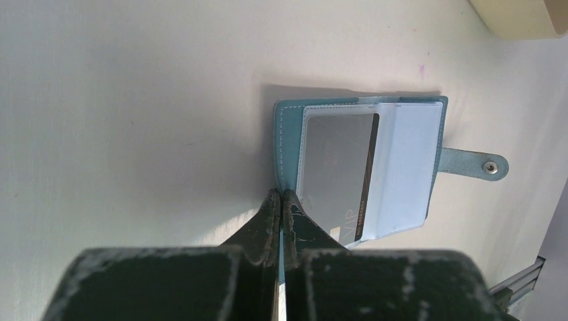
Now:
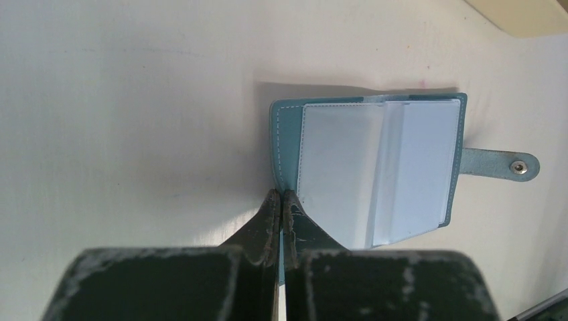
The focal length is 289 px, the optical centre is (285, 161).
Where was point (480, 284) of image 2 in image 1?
on the gripper
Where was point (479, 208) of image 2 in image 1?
[448, 204]
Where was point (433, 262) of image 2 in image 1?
on the gripper
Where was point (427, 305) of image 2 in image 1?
on the gripper
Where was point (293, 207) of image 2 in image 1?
on the gripper
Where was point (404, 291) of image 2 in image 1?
on the gripper
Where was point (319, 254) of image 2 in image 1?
on the gripper
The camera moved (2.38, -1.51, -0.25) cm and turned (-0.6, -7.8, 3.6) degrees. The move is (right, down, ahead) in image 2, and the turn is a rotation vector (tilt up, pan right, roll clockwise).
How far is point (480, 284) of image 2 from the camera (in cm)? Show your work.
Same point in image 1: it moves with the camera, so can't triangulate
Depth by eye ~ 3.2 cm
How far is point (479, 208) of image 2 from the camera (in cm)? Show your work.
Same point in image 1: (448, 204)
Lens distortion: small
With the camera's turn undone = (448, 204) rotated by (0.6, 7.8, -3.6) degrees = (507, 192)
Shift in x = 507 - 479 = 28 px
Pixels from centre = 507 - 285 = 222 px
Depth = (focal length * move right - pixels from centre * move ahead) / shift = (289 * 2.38 - 222 * (-0.25)) / 28 = (687.82 - (-55.5)) / 28 = 743.32 / 28 = 26.5 cm
